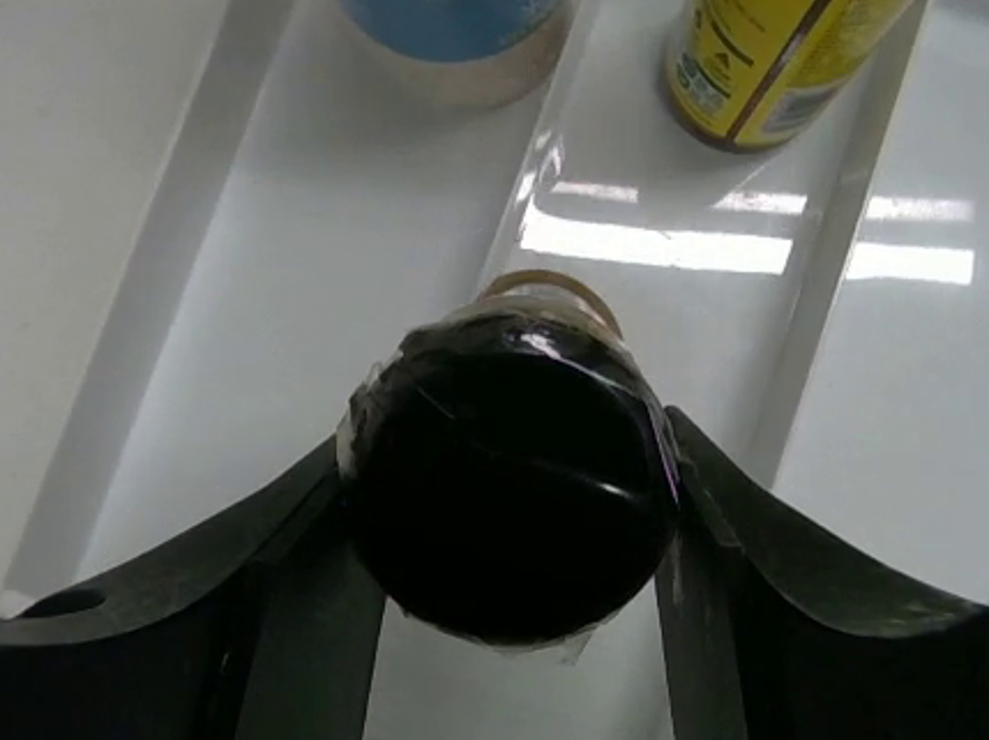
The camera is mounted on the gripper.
Question: Does a 0.055 m opening suffice to grasp the small dark-capped bottle at pixel x=508, y=452 across its width? Reply YES or NO.
Answer: YES

Question: i need the depth for the white ridged tray
Reply in plain English.
Answer: The depth of the white ridged tray is 0.247 m.

